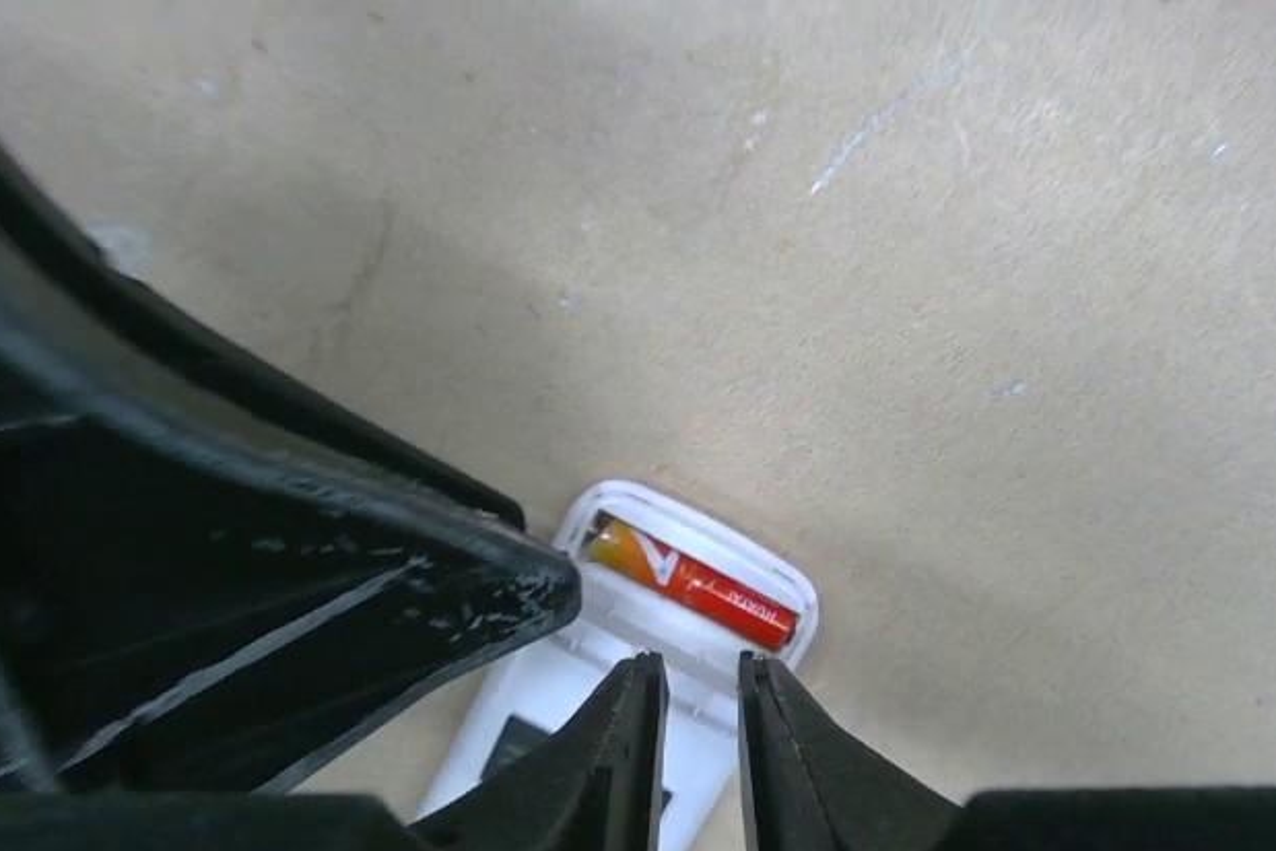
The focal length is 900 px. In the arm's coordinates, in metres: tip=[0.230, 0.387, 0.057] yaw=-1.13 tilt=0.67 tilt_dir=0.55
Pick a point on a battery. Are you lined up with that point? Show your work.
Battery: at (662, 567)
Where the gripper would land if lowered vertically: (715, 619)
Error right in the image ≈ -0.011 m
Error up in the image ≈ 0.010 m
Image right, in the arm's axes = (cos(yaw), sin(yaw)) = (cos(-1.13), sin(-1.13)) = (0.427, -0.904)
Image up, in the arm's axes = (-sin(yaw), cos(yaw)) = (0.904, 0.427)
Move = error right × image right + error up × image up = -0.011 × (0.427, -0.904) + 0.010 × (0.904, 0.427) = (0.004, 0.014) m
New position = tip + move = (0.230, 0.387) + (0.004, 0.014) = (0.234, 0.401) m
Distance to move = √(0.004² + 0.014²) = 0.015 m
Lined up (within 0.02 m)? 0.015 < 0.02, so yes
